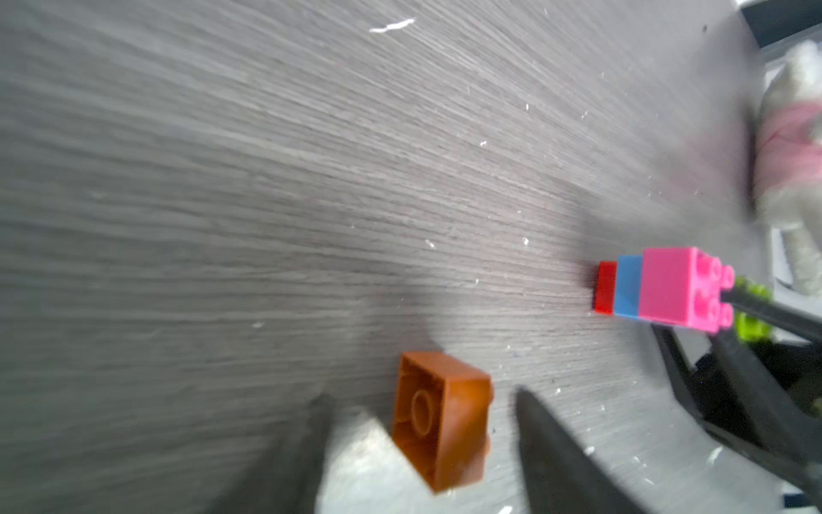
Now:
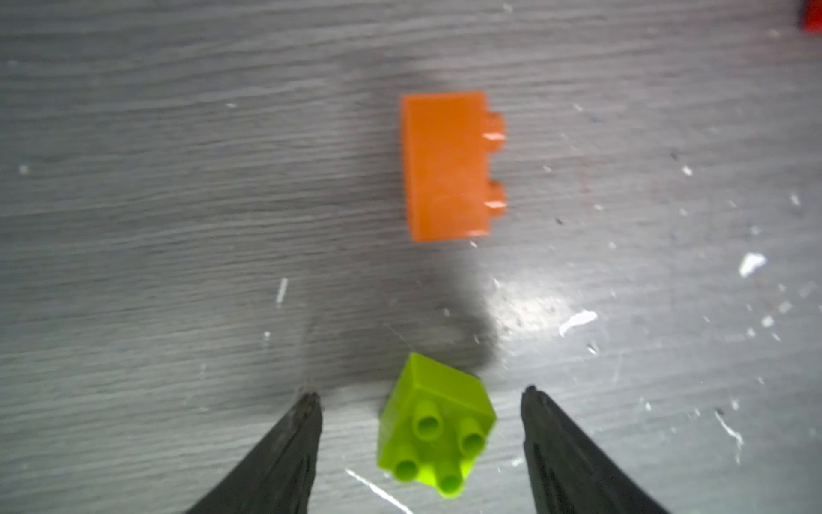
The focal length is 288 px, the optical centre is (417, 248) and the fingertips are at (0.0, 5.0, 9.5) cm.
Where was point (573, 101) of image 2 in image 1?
[506, 342]
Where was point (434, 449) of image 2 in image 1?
out of view
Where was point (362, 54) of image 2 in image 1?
[384, 296]
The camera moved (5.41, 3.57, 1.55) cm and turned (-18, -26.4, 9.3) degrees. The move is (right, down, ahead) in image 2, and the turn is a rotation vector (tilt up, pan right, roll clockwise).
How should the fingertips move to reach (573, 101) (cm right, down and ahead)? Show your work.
In image 1: (506, 342)
Lens distortion: small, but non-square pixels can throw off triangulation
Depth by eye ≈ 9.5 cm
Right of the camera ≈ 5.2 cm
Down from the camera ≈ -4.5 cm
Offset = (right, down, depth) - fingertips = (5.2, -4.5, 9.5) - (0.0, 5.0, 9.5) = (5.2, -9.5, 0.0) cm
Between the fingers? no
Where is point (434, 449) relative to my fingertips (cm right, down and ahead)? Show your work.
In image 1: out of view, so can't triangulate
Depth by eye ≈ 8.2 cm
Right of the camera ≈ 0.5 cm
Down from the camera ≈ 5.4 cm
Offset = (right, down, depth) - fingertips = (0.5, 5.4, 8.2) - (0.0, 5.0, 9.5) = (0.5, 0.4, -1.3) cm
Between the fingers? yes
